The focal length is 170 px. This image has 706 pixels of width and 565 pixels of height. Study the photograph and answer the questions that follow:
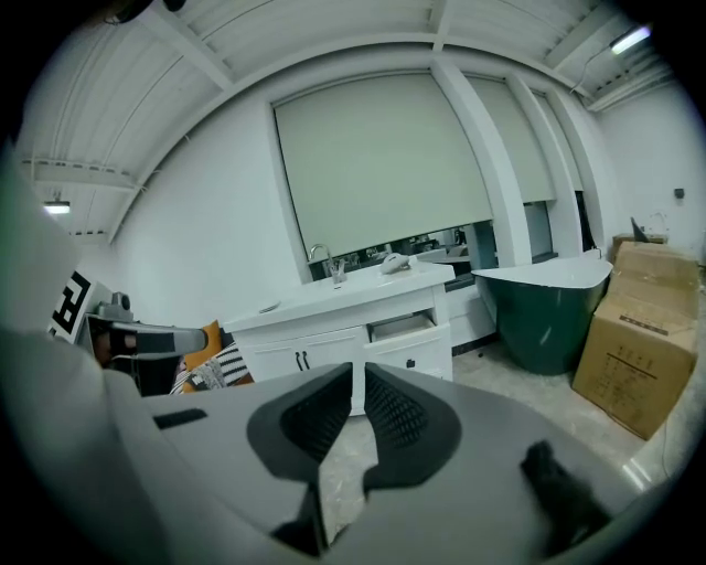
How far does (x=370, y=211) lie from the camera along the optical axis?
1.204 metres

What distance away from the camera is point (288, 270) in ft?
3.695

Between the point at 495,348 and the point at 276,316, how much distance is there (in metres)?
1.497

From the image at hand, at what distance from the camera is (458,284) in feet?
3.679

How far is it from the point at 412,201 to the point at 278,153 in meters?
1.173

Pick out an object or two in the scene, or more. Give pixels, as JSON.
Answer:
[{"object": "open drawer", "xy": [410, 332]}]

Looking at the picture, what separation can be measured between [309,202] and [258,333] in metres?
1.029

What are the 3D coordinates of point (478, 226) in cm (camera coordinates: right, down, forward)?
(124.4, -56.3, 141.7)

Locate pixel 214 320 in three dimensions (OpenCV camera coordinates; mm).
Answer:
(-1303, 355, 1256)

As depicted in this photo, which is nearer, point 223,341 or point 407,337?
point 407,337

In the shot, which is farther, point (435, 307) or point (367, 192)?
point (367, 192)

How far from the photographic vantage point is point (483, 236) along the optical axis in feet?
4.683

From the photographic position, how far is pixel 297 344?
0.689 metres

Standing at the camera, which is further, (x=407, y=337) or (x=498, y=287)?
(x=498, y=287)

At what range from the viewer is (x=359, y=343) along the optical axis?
666 mm

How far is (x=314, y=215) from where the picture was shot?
1243 mm

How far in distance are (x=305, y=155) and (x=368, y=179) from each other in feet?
1.927

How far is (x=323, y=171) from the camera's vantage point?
46.22 inches
